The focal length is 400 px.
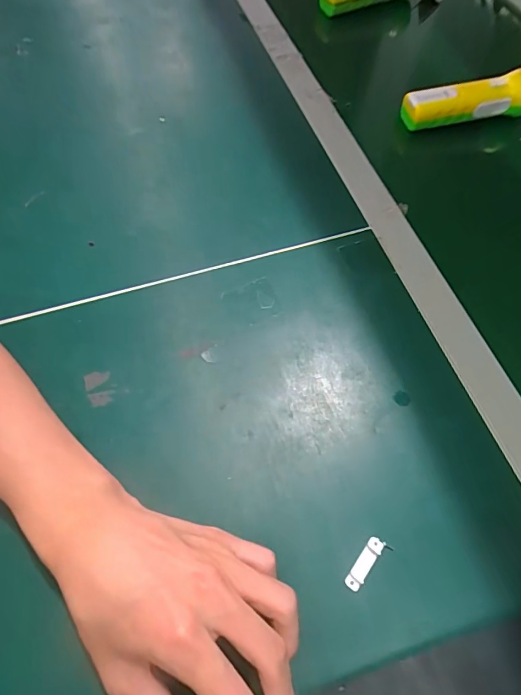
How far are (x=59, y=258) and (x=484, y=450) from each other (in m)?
0.49

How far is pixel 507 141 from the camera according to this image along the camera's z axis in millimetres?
557

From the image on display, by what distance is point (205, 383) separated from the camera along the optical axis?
343 millimetres

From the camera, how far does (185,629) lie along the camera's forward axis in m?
0.20

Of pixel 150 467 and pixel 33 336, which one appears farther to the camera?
pixel 33 336

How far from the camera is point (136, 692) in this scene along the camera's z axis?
220 mm

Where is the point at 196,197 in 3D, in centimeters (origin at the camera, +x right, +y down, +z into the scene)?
(-7.2, -16.5, 44.4)

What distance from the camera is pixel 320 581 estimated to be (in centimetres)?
28.0

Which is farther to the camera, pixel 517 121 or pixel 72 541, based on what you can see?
pixel 517 121

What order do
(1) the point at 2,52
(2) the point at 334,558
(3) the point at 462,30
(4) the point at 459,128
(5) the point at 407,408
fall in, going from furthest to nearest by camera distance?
(3) the point at 462,30 > (1) the point at 2,52 > (4) the point at 459,128 > (5) the point at 407,408 > (2) the point at 334,558

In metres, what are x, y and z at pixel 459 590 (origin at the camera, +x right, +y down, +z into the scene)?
(0.135, 0.165, 0.275)

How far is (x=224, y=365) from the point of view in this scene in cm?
35.0

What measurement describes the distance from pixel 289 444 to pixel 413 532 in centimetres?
10.9

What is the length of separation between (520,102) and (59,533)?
0.66m

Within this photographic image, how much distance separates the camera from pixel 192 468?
307mm

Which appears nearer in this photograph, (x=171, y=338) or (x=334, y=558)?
(x=334, y=558)

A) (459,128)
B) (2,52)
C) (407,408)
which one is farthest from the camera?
(2,52)

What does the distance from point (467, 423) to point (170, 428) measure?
244 mm

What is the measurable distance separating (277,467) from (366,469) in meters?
0.07

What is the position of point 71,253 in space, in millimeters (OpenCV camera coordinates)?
(-230, -115, 490)

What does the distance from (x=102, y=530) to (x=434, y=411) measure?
10.39 inches

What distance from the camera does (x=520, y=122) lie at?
544mm

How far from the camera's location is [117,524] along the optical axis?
250mm
